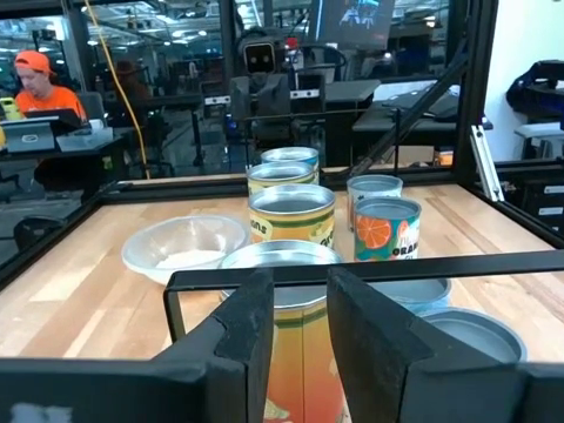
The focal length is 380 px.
[request] distance camera point column 207, row 47
(Unit: feet) Answer in a sentence.
[reply] Relative to the camera, point column 207, row 47 sits at a depth of 11.5 feet.
[request] In this photo, does the person at column 37, row 87 lie less than 4 feet from the point the shot was taken from?
[reply] no
[request] Give me the range from the camera to point column 32, row 214. (Unit: feet) Answer in a sentence.
[reply] The distance from the camera to point column 32, row 214 comes out to 10.7 feet.
[request] Which one is closer to the lens, point column 435, row 348 or point column 267, row 163, in this image? Answer in a sentence.
[reply] Of point column 435, row 348 and point column 267, row 163, the camera is closer to point column 435, row 348.
[request] For point column 535, row 263 and point column 502, row 196, which is farther from the camera? Answer in a sentence.
[reply] In terms of distance to the camera, between point column 535, row 263 and point column 502, row 196 the larger belongs to point column 502, row 196.
[request] Calculate the distance from point column 267, row 163 to point column 502, row 196. (Unit: feet) Answer in a sentence.
[reply] Going straight from point column 267, row 163 to point column 502, row 196 covers 1.6 feet.
